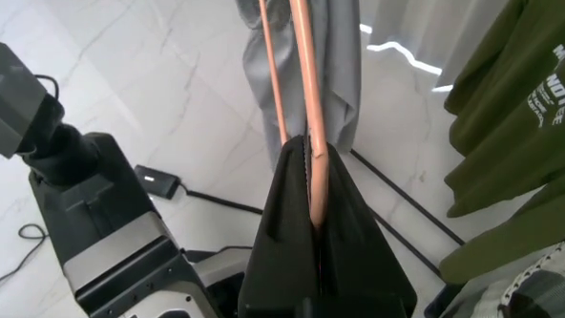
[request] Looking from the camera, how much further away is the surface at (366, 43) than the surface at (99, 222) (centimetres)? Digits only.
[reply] 115.9
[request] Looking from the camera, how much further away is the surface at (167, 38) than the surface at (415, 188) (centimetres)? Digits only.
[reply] 59.2
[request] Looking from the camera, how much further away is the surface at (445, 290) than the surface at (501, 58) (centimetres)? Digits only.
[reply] 40.7
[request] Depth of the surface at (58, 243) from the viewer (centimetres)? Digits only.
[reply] 46.0
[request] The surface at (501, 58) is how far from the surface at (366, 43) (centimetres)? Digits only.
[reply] 110.0
